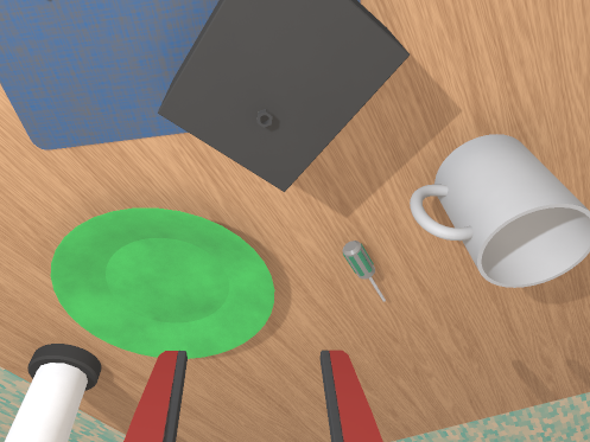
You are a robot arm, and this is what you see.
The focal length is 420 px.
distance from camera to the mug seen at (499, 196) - 31.6 cm
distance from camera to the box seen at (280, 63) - 26.0 cm
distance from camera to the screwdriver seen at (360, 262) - 42.9 cm
